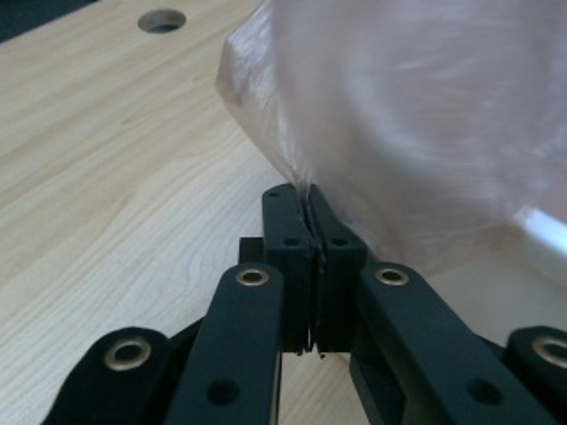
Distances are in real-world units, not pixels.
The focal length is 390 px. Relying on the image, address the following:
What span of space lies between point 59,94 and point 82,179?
0.345 feet

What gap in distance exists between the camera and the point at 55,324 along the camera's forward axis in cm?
20.5

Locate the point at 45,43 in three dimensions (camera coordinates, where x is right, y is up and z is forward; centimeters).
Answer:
(-23.2, 16.4, 36.1)

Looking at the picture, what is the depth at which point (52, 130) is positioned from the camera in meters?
0.29

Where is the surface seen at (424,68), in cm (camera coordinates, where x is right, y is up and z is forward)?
(4.9, 5.0, 13.6)

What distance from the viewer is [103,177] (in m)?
0.27

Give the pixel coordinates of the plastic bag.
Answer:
(459,124)

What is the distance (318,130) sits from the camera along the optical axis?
141mm

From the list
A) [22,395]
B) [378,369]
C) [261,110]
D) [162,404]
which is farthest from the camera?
[22,395]

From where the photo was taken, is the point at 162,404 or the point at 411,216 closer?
the point at 162,404

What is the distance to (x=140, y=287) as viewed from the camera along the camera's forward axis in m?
0.22

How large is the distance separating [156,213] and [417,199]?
0.18m

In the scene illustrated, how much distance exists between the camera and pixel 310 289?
9.0 centimetres

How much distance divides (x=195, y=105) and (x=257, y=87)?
177mm

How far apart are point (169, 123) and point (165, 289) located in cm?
14.4

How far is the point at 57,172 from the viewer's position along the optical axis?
26.8 centimetres

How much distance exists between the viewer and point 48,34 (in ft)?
1.21

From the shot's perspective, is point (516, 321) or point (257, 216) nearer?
point (516, 321)
